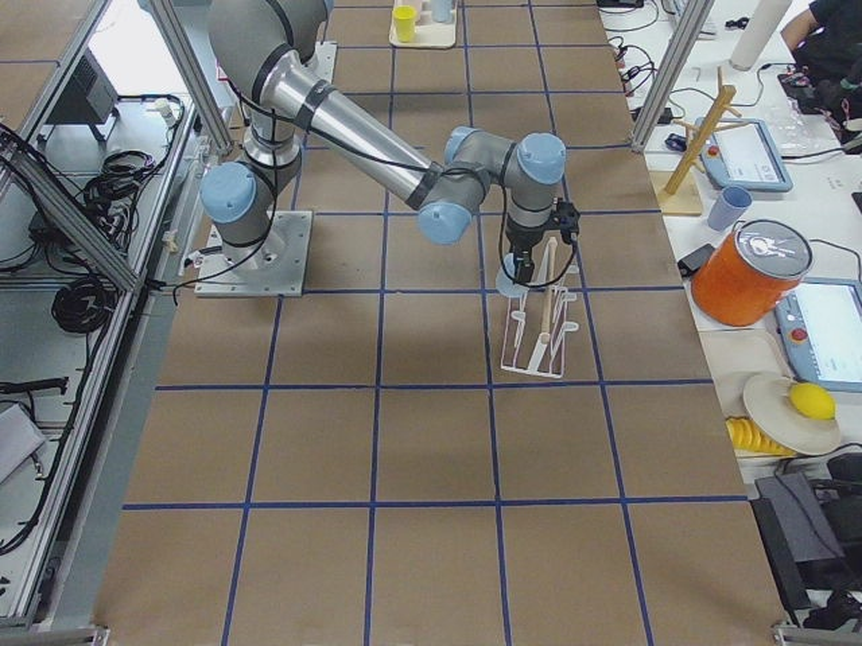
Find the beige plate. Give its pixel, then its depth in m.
(771, 408), 1.071 m
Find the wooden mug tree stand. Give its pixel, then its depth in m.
(680, 183), 1.419 m
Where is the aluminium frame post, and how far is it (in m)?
(690, 26), 1.100 m
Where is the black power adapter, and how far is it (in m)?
(684, 267), 1.261 m
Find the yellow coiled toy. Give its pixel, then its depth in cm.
(744, 435), 104.1 cm
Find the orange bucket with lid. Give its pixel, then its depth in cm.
(741, 275), 107.8 cm
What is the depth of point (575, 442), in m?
1.000
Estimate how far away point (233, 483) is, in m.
0.963
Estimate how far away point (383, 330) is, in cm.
112.8
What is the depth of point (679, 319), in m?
1.137
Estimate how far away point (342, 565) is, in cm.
89.3
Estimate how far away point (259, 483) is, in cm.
96.4
